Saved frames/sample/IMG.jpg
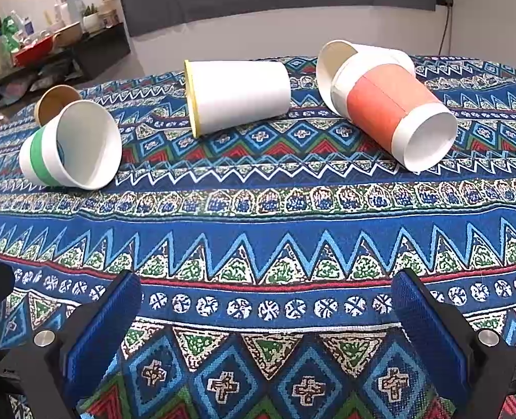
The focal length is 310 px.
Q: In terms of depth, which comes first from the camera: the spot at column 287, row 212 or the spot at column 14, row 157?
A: The spot at column 287, row 212 is nearer the lens.
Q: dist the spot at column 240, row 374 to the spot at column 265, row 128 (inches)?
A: It's about 8.6in.
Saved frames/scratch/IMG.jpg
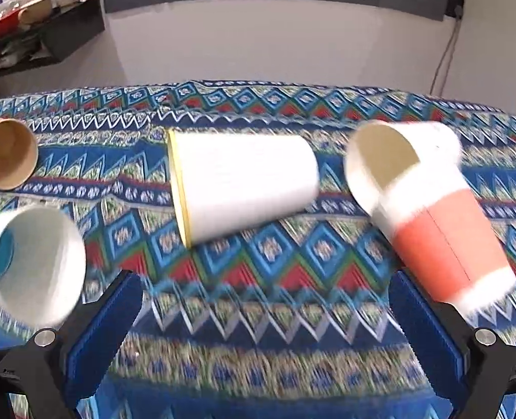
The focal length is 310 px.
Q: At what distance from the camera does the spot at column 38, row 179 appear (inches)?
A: Roughly 10.3in.
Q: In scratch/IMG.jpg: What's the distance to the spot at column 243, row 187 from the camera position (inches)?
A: Looks like 7.3in.
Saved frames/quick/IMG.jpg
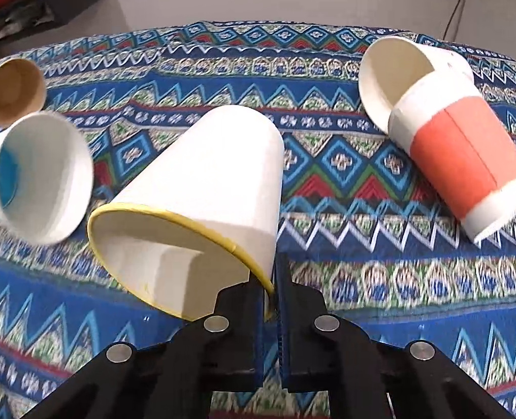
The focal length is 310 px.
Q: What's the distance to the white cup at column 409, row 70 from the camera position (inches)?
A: Maybe 7.1in.
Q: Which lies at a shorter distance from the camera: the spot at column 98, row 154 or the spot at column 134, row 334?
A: That's the spot at column 134, row 334.
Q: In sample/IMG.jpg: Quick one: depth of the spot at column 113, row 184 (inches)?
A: 9.9in.
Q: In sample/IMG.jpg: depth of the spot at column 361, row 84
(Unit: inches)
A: I'd estimate 8.5in.
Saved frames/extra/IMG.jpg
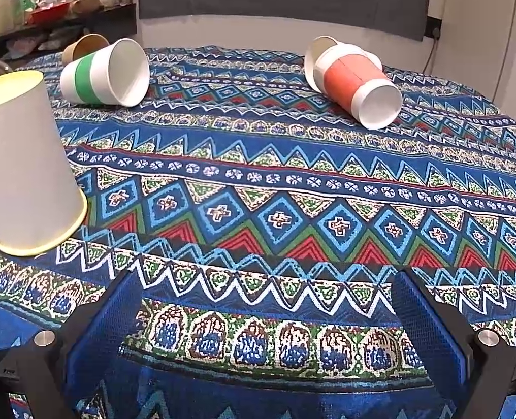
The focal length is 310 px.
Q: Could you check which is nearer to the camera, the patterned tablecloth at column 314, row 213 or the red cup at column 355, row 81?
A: The patterned tablecloth is nearer the lens.
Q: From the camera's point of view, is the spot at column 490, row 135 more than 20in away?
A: Nope.
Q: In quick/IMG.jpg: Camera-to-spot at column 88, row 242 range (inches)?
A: Maybe 6.6in.
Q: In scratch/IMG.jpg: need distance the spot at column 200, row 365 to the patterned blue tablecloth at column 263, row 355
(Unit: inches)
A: It comes to 1.4in.
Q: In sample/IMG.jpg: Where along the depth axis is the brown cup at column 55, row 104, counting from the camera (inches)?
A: I'd say 13.1in.
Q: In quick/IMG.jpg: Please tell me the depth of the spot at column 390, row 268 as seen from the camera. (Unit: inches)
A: 6.1in or so.
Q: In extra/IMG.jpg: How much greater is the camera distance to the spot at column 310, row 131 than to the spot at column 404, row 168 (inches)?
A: It's 1.6in deeper.
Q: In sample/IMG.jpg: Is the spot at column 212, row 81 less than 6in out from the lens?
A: Nope.
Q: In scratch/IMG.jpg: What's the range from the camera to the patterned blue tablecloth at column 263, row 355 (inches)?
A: Somewhere near 6.4in.
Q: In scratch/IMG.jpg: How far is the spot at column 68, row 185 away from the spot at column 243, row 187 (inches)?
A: It comes to 7.3in.
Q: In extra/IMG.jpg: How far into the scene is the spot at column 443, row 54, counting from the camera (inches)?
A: That's 37.7in.
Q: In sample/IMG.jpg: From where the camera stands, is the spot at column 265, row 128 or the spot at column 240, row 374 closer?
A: the spot at column 240, row 374
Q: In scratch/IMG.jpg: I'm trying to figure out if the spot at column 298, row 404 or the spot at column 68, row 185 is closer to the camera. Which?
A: The spot at column 298, row 404 sits closer.
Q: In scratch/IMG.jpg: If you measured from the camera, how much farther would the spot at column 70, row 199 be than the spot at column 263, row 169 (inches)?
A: Depth difference is 2.1in.
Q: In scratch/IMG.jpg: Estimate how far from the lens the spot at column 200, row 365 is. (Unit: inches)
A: It's about 6.3in away.
